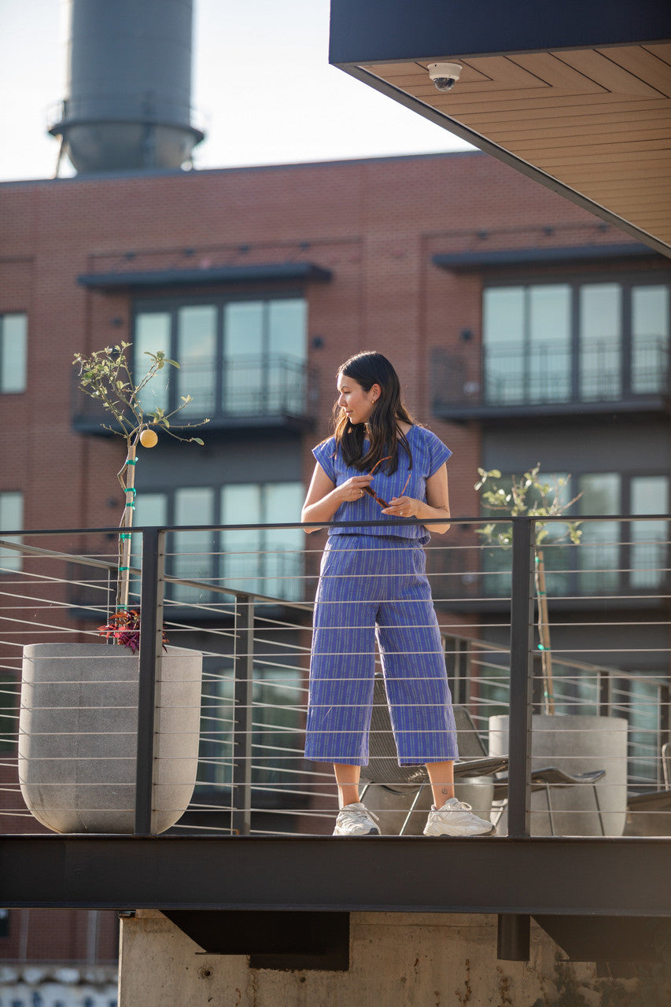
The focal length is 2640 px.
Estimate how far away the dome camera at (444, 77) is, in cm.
1000.3
